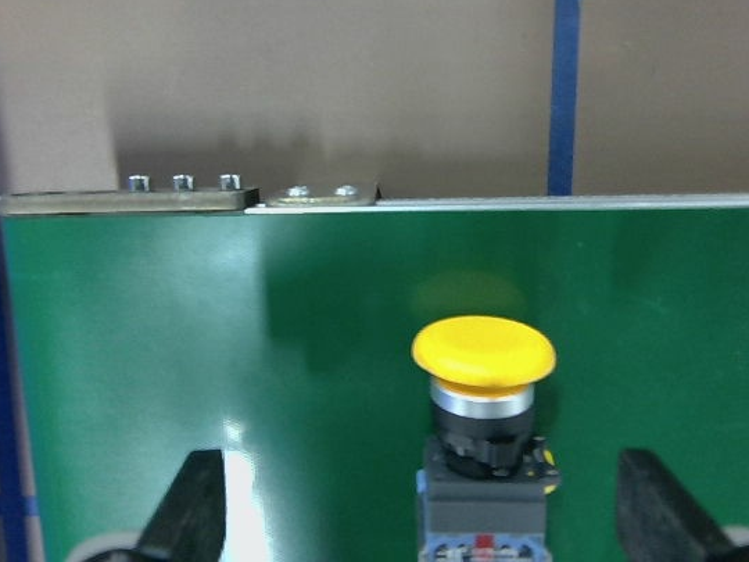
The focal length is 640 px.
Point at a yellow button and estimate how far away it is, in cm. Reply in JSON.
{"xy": [494, 354], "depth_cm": 18.7}
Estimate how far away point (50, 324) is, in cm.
20.4
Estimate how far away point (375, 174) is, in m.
0.263
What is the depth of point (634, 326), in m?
0.200
